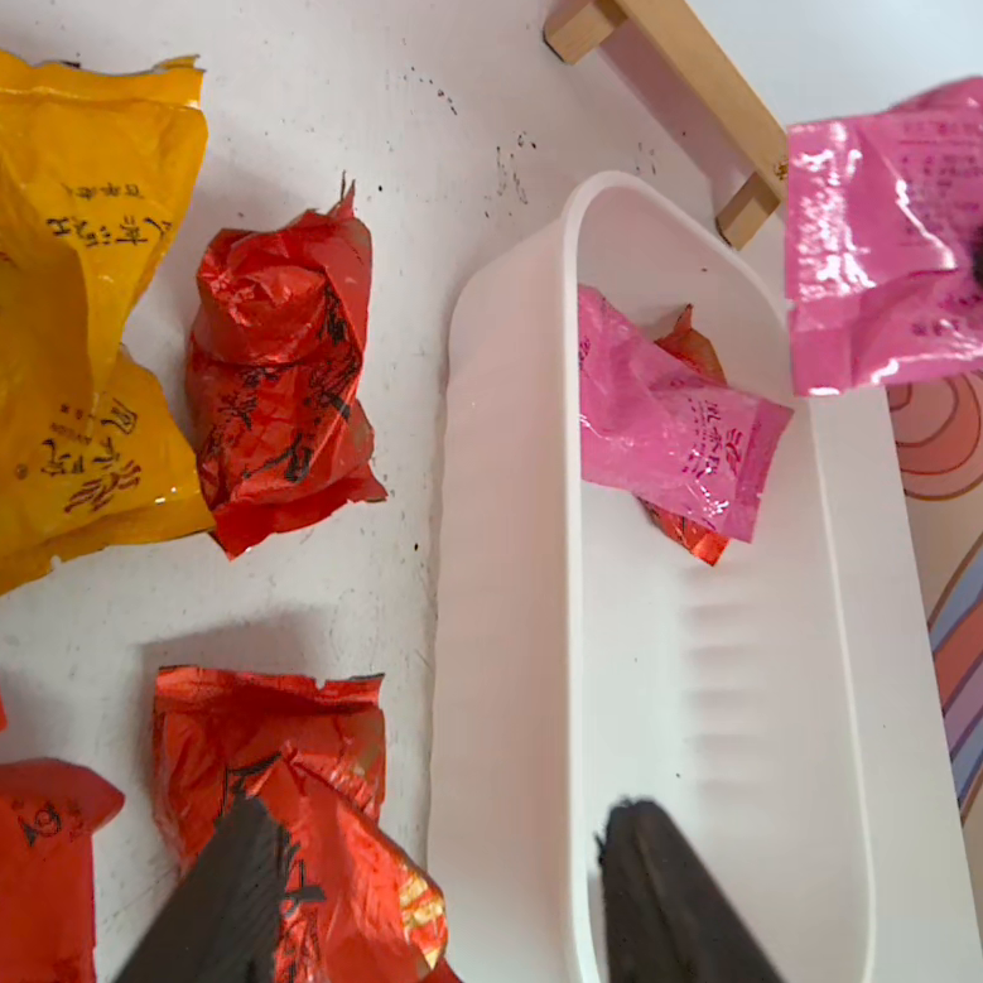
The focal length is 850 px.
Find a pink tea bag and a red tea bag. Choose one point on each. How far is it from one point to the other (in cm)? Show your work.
Pink tea bag: pixel (902, 184), depth ≈ 18.1 cm
Red tea bag: pixel (279, 332), depth ≈ 20.6 cm
Offset in the image plane ≈ 14.0 cm
Depth offset = 20.6 − 18.1 = 2.5 cm
Straight-line distance = √(offset in the image plane² + depth offset²) = √(14.0² + 2.5²) = 14.2 cm
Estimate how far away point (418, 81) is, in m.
0.33
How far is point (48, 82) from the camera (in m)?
0.16
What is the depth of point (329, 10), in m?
0.30
